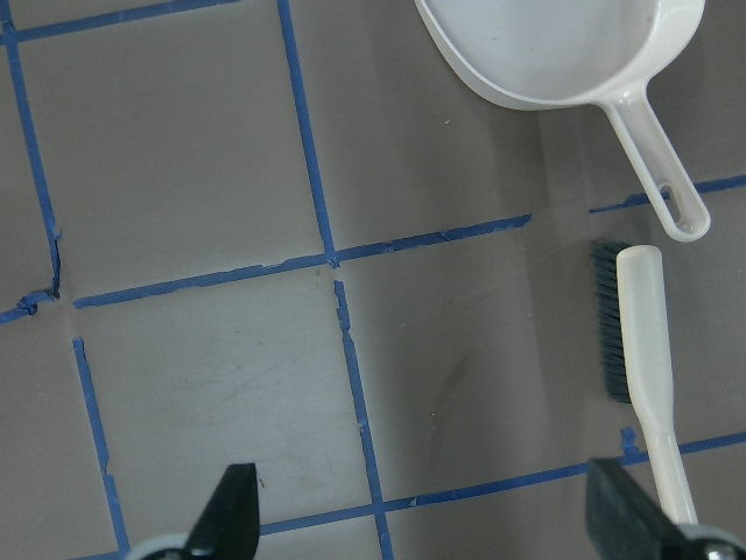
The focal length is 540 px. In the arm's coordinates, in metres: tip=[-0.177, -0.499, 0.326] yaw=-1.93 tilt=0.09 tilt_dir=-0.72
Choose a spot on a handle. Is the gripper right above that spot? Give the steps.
Handle: pixel (684, 221)
Spot straight below the gripper: (382, 334)
Error right in the image ~ 0.232 m
Error up in the image ~ 0.091 m
Image right, in the arm's axes = (cos(yaw), sin(yaw)) = (cos(-1.93), sin(-1.93)) = (-0.352, -0.936)
Image up, in the arm's axes = (-sin(yaw), cos(yaw)) = (0.936, -0.352)
Move = error right * image right + error up * image up = 0.232 * (-0.352, -0.936) + 0.091 * (0.936, -0.352) = (0.004, -0.249) m
New position = tip + move = (-0.177, -0.499) + (0.004, -0.249) = (-0.173, -0.748) m
Distance to move = sqrt(0.004**2 + (-0.249)**2) = 0.249 m
Lined up (within 0.02 m)? 0.249 >= 0.02, so no
